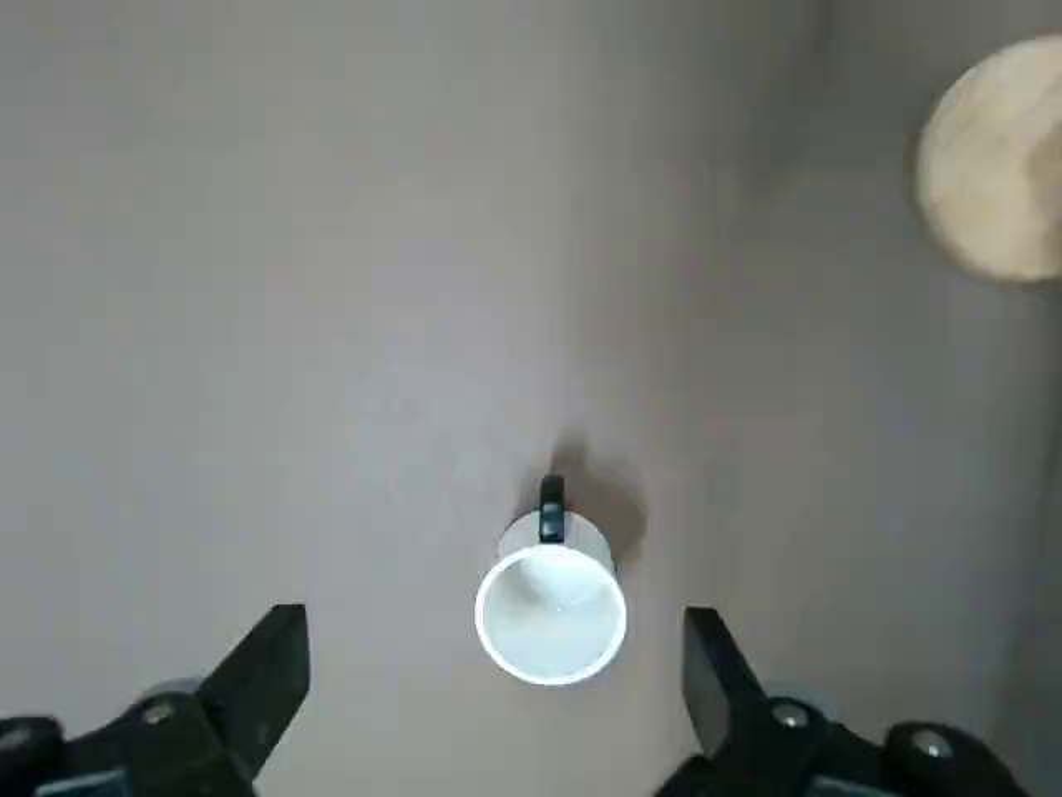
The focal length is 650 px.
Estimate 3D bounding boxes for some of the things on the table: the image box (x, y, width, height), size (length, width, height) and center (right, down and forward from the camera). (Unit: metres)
1. white mug: [475, 477, 152, 209], [0.114, 0.096, 0.085], [0.018, 0.124, 0.442] m

